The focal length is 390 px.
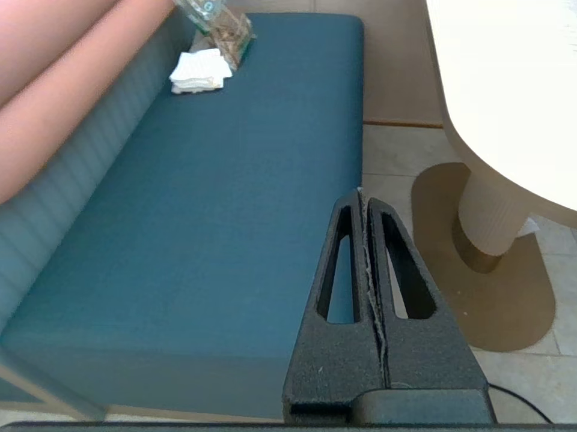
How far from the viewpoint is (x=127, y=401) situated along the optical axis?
2.680 feet

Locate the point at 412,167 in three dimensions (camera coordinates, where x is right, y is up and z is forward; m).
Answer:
(0.470, 0.185, 1.449)

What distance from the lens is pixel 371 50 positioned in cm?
142.1

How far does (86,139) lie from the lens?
785 mm

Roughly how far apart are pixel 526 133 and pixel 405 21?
1.118 m

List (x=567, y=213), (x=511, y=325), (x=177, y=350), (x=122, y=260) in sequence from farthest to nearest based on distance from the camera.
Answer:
(x=511, y=325) > (x=122, y=260) > (x=177, y=350) > (x=567, y=213)

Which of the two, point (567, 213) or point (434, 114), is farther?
point (434, 114)

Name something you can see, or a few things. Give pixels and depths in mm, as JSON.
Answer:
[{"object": "pedestal", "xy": [490, 216], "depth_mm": 934}]

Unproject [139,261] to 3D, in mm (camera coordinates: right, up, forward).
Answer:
(-246, -76, 681)

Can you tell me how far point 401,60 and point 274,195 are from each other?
975mm

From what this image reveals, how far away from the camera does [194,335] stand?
0.591 m

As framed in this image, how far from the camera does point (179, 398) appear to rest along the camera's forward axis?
2.491 feet

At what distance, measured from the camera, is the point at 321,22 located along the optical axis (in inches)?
49.83

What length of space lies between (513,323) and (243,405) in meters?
0.722

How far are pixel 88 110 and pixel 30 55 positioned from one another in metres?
0.129

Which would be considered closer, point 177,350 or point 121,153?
point 177,350

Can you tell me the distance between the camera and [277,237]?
0.691m

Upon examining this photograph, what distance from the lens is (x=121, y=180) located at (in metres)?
0.816
